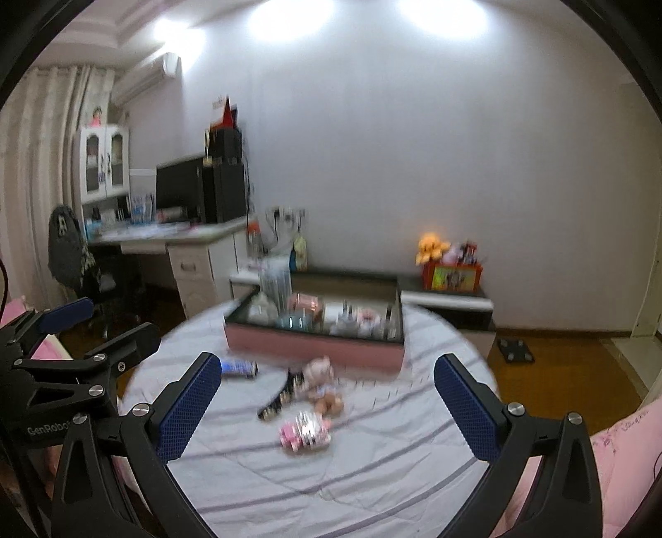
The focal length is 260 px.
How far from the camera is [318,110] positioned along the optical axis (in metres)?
1.247

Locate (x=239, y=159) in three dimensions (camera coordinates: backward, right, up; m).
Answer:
(-1.347, -0.521, 0.747)

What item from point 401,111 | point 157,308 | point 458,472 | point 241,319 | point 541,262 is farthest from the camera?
point 157,308

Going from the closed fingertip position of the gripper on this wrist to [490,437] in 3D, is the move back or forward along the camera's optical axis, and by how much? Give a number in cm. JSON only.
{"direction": "back", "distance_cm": 7.2}

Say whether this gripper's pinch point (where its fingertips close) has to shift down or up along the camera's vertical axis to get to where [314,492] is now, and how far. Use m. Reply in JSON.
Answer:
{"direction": "down", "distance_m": 0.158}

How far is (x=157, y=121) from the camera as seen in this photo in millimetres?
1451

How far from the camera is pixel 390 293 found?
524 mm

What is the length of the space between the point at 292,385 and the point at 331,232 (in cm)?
129.2

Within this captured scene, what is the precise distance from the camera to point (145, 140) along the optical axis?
1.536 metres

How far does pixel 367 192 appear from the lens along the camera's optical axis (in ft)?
4.529

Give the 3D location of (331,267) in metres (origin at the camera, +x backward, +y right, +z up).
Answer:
(-1.605, 0.034, 0.103)

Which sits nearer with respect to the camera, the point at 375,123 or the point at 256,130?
the point at 375,123

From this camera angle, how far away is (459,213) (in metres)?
1.298

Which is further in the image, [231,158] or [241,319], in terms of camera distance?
[231,158]

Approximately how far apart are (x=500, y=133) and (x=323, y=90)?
3.539 feet

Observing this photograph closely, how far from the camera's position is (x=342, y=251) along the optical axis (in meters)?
1.549

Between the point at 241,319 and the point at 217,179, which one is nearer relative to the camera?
the point at 241,319

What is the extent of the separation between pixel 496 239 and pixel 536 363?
33.58 inches

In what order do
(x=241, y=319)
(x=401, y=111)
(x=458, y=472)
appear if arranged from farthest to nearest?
1. (x=401, y=111)
2. (x=241, y=319)
3. (x=458, y=472)

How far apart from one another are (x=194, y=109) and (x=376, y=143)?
1.350m

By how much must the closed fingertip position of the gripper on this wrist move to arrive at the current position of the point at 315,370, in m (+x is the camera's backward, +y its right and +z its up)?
(-0.177, -0.014, -0.072)

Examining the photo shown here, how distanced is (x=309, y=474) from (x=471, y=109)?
1690 millimetres

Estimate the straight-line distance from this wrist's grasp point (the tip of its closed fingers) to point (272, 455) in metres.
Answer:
0.176

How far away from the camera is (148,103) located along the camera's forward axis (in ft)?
4.579

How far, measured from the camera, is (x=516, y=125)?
0.985 meters

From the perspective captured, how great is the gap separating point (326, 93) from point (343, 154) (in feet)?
1.342

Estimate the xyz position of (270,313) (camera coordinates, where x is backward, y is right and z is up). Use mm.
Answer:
(-429, -95, -51)
